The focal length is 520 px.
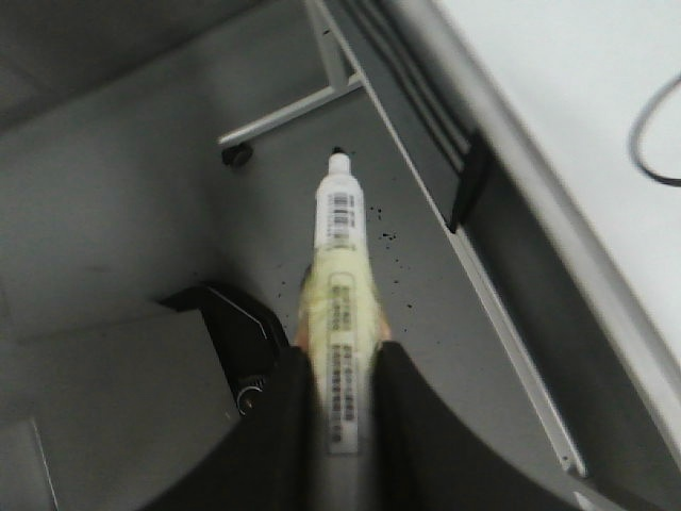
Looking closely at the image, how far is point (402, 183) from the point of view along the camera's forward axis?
1091mm

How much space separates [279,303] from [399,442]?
998 mm

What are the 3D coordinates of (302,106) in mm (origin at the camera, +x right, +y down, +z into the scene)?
(-89, -292, 1110)

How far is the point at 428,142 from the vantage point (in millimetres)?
521

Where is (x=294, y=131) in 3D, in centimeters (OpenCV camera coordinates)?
(-11.1, -24.8, 114.6)

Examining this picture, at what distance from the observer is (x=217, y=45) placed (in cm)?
121.4

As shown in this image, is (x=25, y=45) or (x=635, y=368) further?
(x=25, y=45)

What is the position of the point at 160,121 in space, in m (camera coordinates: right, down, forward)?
(-0.420, -0.278, 1.192)

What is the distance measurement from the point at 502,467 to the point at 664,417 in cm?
19.0

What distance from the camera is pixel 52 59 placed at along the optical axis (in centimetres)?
107.6

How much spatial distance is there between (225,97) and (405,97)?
0.77 m

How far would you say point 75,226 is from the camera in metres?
1.17

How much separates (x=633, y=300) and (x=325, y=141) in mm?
957

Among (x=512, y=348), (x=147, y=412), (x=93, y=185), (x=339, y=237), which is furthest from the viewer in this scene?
(x=93, y=185)

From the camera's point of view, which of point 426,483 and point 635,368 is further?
point 635,368

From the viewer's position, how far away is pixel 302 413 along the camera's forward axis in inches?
3.57

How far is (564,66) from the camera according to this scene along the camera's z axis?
220 millimetres

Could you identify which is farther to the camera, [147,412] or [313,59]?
[313,59]

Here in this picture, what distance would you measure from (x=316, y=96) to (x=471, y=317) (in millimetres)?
552

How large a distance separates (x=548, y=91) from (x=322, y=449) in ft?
0.64

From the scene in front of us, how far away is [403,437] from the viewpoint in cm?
7.9

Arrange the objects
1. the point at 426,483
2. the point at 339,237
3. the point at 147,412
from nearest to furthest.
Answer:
the point at 426,483, the point at 339,237, the point at 147,412

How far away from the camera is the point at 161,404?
28.63 inches
